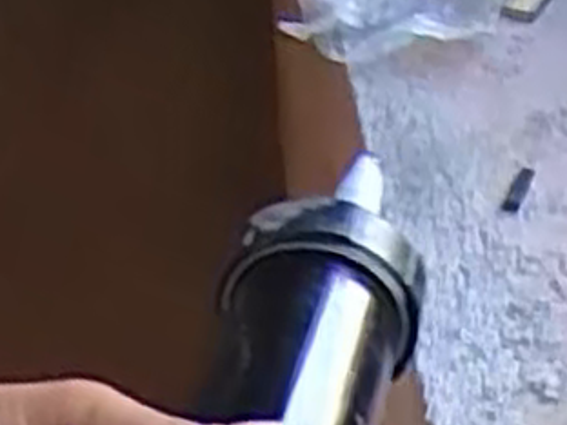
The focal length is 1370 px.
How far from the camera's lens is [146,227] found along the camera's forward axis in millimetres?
2125

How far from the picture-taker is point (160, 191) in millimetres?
2085

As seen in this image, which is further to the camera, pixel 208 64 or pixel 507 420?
pixel 208 64

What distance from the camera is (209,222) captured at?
204.1cm

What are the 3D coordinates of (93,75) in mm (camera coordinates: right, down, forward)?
(-287, -209, 2115)

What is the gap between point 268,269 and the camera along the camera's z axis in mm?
414

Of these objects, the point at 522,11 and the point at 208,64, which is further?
the point at 208,64

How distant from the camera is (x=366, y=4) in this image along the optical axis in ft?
2.587

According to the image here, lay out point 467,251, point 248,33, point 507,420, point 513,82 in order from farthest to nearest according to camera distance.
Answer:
point 248,33 → point 513,82 → point 467,251 → point 507,420

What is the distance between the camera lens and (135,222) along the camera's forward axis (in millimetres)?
2146

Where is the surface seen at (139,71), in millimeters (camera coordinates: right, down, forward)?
(-213, -209, 2051)

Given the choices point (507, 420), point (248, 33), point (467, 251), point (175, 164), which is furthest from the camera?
point (175, 164)

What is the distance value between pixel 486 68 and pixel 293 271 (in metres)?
0.389

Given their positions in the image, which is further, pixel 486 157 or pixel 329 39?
pixel 329 39

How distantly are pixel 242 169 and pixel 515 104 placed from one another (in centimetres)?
122.2

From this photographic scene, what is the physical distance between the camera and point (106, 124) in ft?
7.027

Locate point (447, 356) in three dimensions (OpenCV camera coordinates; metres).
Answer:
(0.071, 0.063, 0.595)

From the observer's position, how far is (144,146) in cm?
208.9

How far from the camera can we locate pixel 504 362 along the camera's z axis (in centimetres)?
59.6

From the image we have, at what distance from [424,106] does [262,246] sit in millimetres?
333

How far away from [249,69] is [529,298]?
49.58 inches

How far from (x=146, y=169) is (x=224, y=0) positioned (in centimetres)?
34.8

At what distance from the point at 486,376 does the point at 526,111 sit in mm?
191
